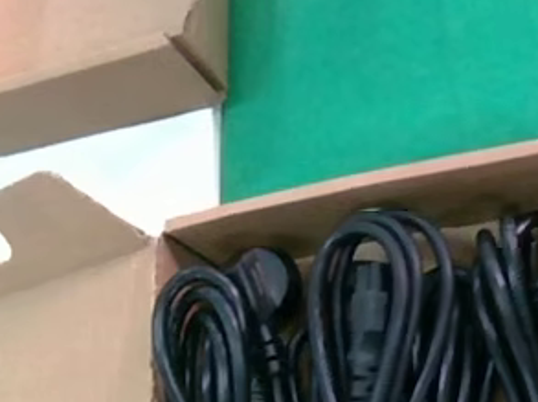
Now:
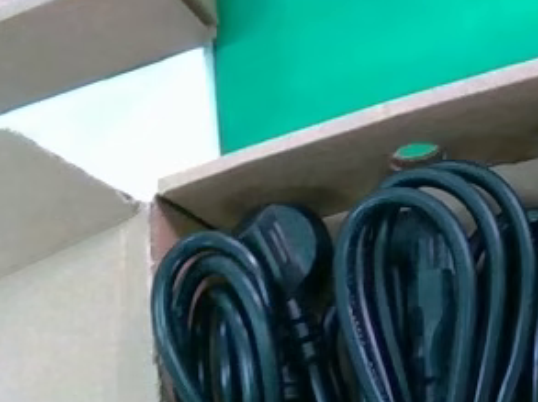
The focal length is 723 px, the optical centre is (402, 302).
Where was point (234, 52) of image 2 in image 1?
[238, 114]
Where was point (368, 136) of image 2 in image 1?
[334, 201]
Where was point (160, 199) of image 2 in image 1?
[166, 235]
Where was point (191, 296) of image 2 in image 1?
[184, 316]
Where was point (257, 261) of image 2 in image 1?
[239, 293]
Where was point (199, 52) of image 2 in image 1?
[208, 112]
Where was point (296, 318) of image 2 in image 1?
[266, 340]
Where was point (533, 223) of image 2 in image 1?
[454, 280]
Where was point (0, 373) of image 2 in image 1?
[23, 366]
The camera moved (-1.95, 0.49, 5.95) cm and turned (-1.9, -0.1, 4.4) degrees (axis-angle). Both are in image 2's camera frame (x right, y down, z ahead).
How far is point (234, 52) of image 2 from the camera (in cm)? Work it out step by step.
Match in image 1: (238, 114)
Lens distortion: small
Corrected for the turn = (238, 114) rotated by (1.9, 0.1, -4.4) degrees = (223, 102)
Shift in y = 102 - 52 = 50 px
Pixels from centre = 102 - 302 = -200 px
Depth = (focal length × move down - pixels from centre × move ahead) / shift = (723 × 0.49 - (-200) × 5.95) / 50 = (354.27 - (-1190)) / 50 = 1544.27 / 50 = 30.9 cm
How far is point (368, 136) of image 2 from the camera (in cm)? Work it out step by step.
Match in image 1: (334, 201)
Lens distortion: small
Corrected for the turn = (334, 201) rotated by (1.9, 0.1, -4.4) degrees = (326, 182)
Shift in y = 182 - 136 = 46 px
Pixels from centre = 182 - 302 = -120 px
Depth = (focal length × move down - pixels from centre × move ahead) / shift = (723 × 0.49 - (-120) × 5.95) / 46 = (354.27 - (-714)) / 46 = 1068.27 / 46 = 23.2 cm
